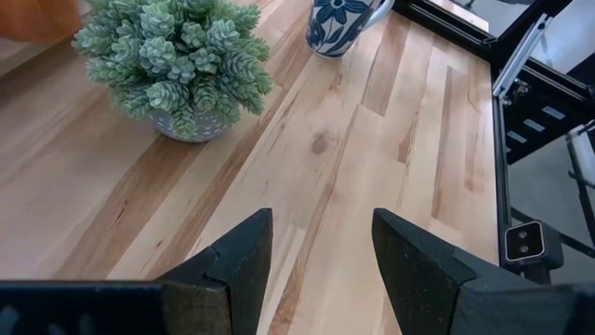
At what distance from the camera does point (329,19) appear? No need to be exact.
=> 396 mm
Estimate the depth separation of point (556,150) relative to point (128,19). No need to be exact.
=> 2070 mm
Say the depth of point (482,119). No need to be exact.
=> 500 mm
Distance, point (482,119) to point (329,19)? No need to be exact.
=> 309 mm
